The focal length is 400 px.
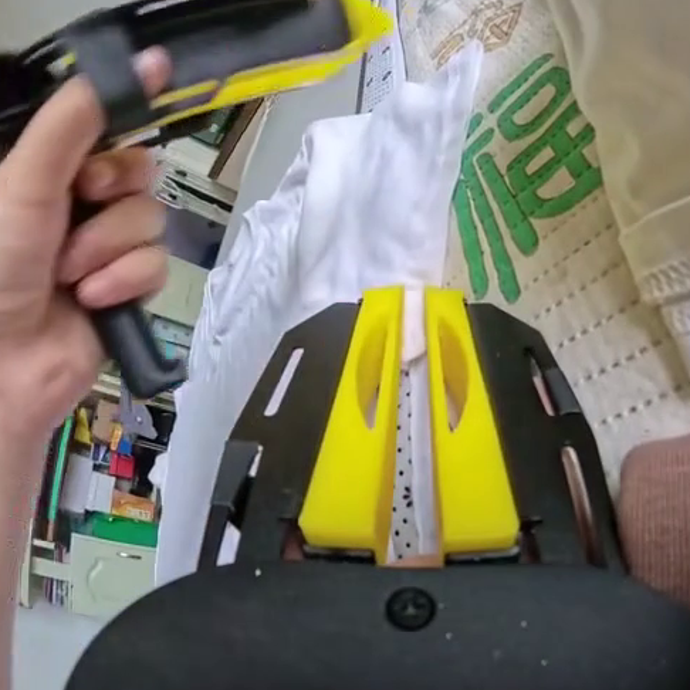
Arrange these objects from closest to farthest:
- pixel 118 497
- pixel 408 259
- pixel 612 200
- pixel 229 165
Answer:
1. pixel 612 200
2. pixel 408 259
3. pixel 229 165
4. pixel 118 497

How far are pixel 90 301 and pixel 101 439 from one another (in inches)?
111.48

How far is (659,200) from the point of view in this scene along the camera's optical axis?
0.086m

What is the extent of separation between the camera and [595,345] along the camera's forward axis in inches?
4.84

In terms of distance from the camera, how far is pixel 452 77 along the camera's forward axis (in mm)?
254

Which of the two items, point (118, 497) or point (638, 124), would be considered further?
point (118, 497)

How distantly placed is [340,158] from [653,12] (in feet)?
1.141

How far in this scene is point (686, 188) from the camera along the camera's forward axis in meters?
0.074

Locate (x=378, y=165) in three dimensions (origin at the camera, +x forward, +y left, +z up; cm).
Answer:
(30.6, -2.4, 14.7)

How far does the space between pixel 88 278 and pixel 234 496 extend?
0.110 metres

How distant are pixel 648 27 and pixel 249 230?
1.868 ft

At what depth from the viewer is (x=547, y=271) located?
149 millimetres

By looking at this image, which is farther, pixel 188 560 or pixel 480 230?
pixel 188 560

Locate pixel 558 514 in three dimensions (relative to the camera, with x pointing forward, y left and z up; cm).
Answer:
(5.9, -3.5, -3.0)

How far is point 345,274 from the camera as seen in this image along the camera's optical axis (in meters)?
0.289

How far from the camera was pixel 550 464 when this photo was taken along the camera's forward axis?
0.066 meters

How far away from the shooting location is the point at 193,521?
0.458 metres

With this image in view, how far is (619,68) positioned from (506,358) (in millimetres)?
95

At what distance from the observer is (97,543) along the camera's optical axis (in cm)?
210.3

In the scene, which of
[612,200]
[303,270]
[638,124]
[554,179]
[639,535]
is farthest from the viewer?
[303,270]

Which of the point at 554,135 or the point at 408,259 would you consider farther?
the point at 408,259

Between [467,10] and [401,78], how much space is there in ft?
0.313

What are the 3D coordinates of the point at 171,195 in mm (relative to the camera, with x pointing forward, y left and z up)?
(2275, 1111, 889)
